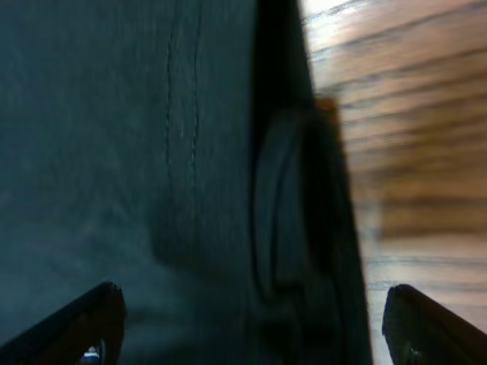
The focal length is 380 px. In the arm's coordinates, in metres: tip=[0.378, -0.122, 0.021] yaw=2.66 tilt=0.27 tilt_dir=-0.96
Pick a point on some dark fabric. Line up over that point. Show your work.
Dark fabric: at (93, 85)
Where the gripper would land: (272, 252)
Error right in the image: about -0.060 m
Error up in the image: about 0.051 m
Image right, in the arm's axes = (cos(yaw), sin(yaw)) = (cos(2.66), sin(2.66)) = (-0.886, 0.463)
Image up, in the arm's axes = (-sin(yaw), cos(yaw)) = (-0.463, -0.886)
Move = error right * image right + error up * image up = -0.060 * (-0.886, 0.463) + 0.051 * (-0.463, -0.886) = (0.030, -0.073) m
Goal = tip + move = (0.378, -0.122) + (0.030, -0.073) = (0.408, -0.195) m
Length of the move = sqrt(0.030^2 + (-0.073)^2) = 0.079 m
Lined up already (within 0.02 m)? 0.079 >= 0.02, so no
